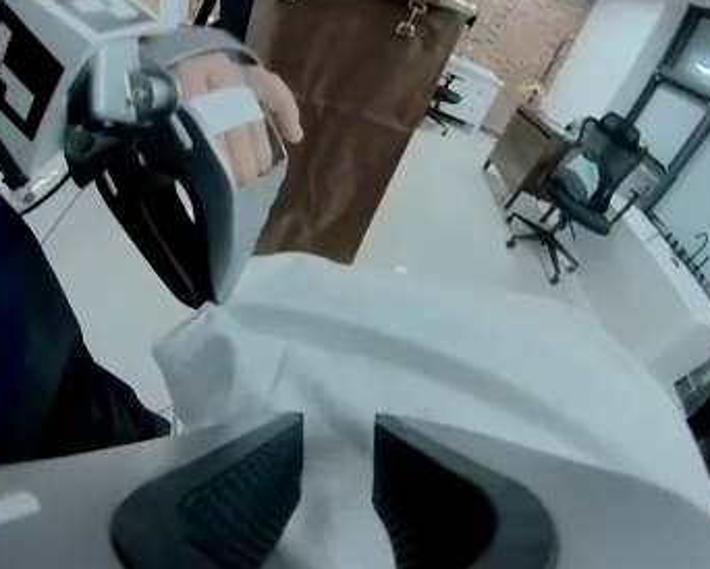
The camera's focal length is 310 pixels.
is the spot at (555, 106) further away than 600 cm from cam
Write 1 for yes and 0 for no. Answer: 0
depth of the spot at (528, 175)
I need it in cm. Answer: 221 cm from the camera.
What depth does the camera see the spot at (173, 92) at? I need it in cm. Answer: The depth is 12 cm.
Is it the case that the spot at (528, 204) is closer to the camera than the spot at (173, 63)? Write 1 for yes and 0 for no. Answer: 0
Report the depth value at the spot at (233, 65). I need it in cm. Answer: Depth: 16 cm.
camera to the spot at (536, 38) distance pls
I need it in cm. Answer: It's about 302 cm away.
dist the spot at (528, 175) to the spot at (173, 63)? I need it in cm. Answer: Roughly 264 cm in a straight line.
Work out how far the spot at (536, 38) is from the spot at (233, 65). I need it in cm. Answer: Straight line: 477 cm.
